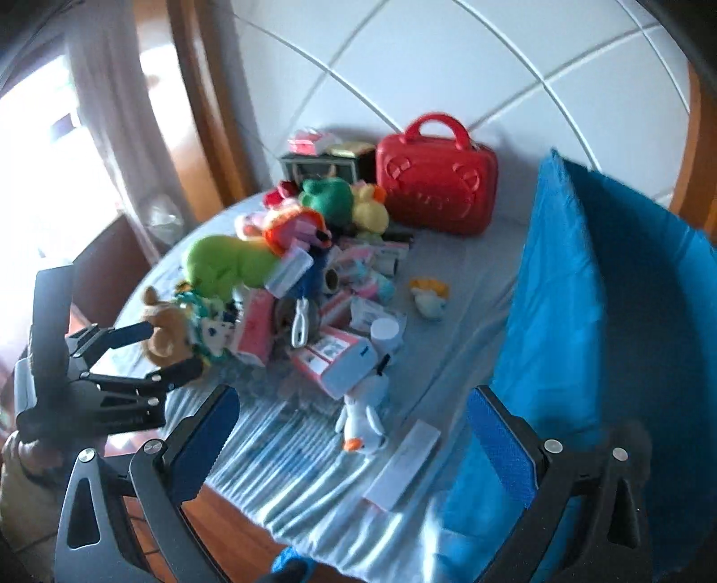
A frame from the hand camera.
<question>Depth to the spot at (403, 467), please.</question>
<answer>32.8 cm.</answer>
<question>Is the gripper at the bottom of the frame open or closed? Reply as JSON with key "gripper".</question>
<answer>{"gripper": "open"}</answer>
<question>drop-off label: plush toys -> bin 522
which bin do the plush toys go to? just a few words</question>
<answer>bin 522</answer>
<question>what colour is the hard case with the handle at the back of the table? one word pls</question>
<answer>Red</answer>
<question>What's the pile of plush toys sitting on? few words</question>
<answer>the cloth-covered table</answer>
